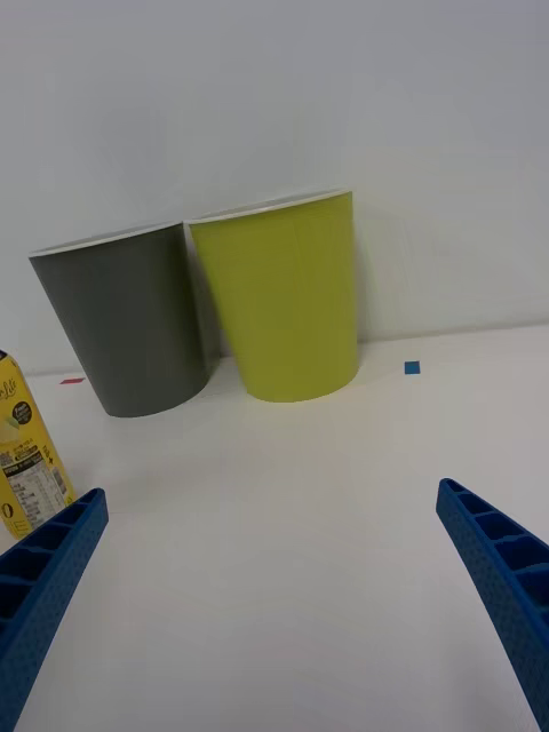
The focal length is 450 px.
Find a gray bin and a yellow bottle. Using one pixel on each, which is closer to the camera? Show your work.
Gray bin: pixel (132, 313), depth: about 53.7 cm
Yellow bottle: pixel (33, 482), depth: about 38.2 cm
Depths: 38.2 < 53.7
Answer: yellow bottle
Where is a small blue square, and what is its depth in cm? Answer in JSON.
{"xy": [408, 367], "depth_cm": 59.0}
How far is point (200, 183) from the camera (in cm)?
63.7
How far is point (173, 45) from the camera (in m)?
0.564
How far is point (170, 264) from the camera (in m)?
0.552
